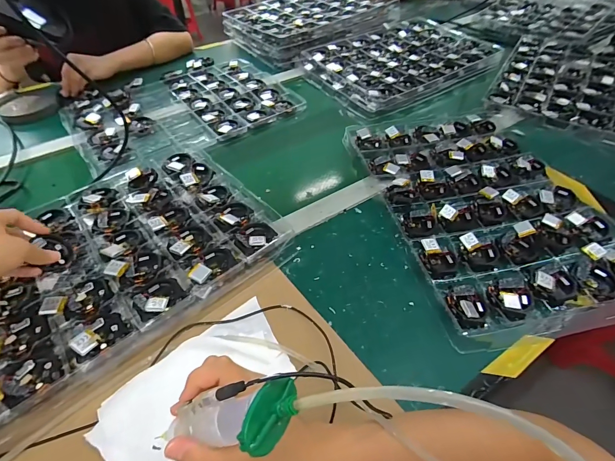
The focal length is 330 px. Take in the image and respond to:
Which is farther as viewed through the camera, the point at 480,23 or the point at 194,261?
the point at 480,23

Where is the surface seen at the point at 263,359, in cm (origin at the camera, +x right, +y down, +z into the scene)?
(-4.9, 14.3, 36.3)

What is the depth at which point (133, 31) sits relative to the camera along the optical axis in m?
0.855

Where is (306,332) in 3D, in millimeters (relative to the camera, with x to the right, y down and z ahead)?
(-2, 117, 376)

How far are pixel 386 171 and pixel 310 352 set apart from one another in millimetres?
335

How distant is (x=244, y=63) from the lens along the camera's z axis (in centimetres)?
86.4

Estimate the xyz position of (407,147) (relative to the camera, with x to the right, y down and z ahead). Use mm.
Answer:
(182, -150, 611)

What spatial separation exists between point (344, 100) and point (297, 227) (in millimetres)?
399

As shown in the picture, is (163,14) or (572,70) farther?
(163,14)

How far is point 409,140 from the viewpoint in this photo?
62.6 centimetres

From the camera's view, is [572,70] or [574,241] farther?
[572,70]

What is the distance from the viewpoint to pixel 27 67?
2.428 ft

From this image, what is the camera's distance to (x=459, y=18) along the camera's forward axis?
1055mm

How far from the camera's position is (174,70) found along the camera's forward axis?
863 mm

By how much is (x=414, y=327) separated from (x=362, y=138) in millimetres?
366

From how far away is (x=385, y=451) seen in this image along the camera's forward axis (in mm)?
261

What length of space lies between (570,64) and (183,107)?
91.3 cm

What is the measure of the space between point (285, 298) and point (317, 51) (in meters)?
0.704

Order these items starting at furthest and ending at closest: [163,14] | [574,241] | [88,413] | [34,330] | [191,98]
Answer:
[163,14] > [191,98] > [574,241] > [34,330] > [88,413]

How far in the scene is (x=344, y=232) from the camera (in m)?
0.494

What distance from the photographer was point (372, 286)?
1.413 ft

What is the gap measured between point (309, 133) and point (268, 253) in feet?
1.129

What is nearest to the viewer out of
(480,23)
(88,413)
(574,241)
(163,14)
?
(88,413)
